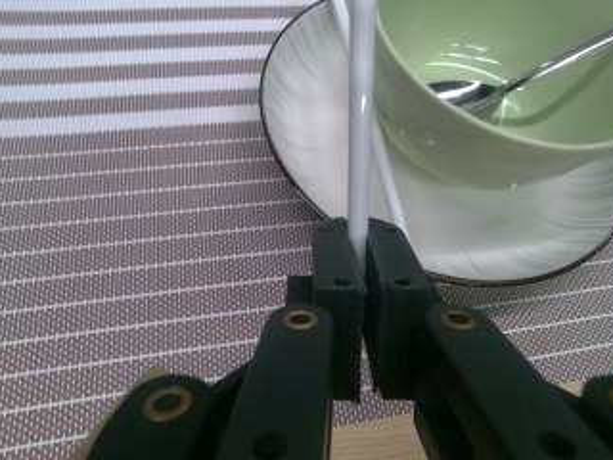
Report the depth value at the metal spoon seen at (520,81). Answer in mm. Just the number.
190
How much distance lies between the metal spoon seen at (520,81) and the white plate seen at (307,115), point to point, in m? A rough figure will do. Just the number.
0.10
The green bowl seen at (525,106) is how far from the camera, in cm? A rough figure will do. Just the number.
21
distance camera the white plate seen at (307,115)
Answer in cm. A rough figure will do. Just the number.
21
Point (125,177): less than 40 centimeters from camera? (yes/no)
yes
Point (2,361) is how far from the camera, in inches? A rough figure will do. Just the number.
6
